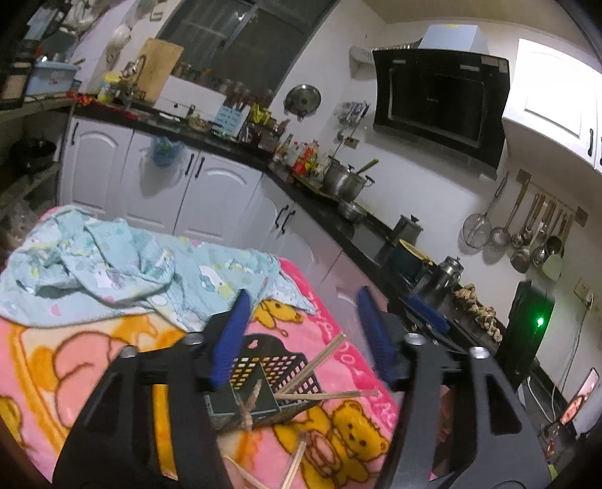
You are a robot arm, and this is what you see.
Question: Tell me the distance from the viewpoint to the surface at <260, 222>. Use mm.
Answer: 1285 mm

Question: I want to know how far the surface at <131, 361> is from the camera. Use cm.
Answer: 6.1 cm

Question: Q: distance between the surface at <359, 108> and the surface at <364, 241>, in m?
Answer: 1.333 m

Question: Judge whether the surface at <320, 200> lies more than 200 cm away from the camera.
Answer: no

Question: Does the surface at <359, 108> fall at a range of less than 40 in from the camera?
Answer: no

